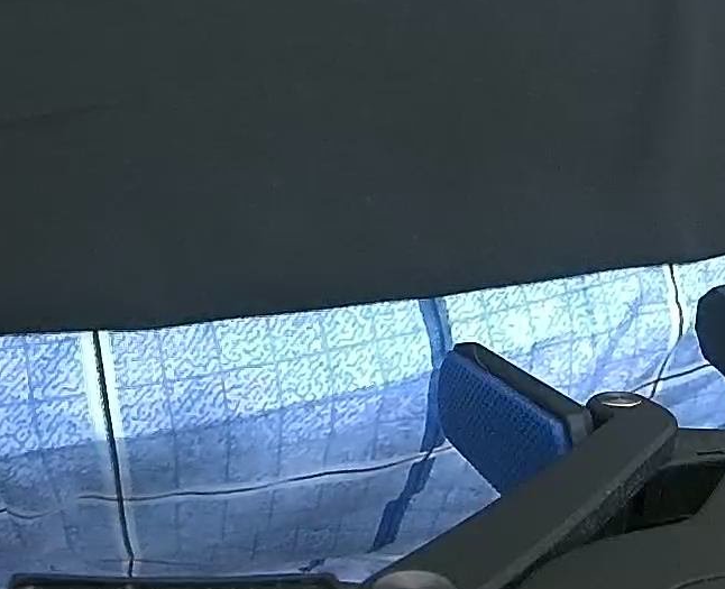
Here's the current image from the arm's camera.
Out of the point at 396,580 and the point at 38,248, the one further from the camera is the point at 38,248.
The point at 431,190 has a depth from the camera of 30.1cm.
In camera coordinates, the point at 211,174 has a depth of 27.5cm.
From the viewpoint of this photo, the point at 397,328 is 28.9cm away.
The depth at the point at 75,362 is 25.2cm.
In this image, the depth of the point at 16,479 is roughly 25.9cm.
The vector from the point at 16,479 to the point at 396,580 has a length of 22.5cm.
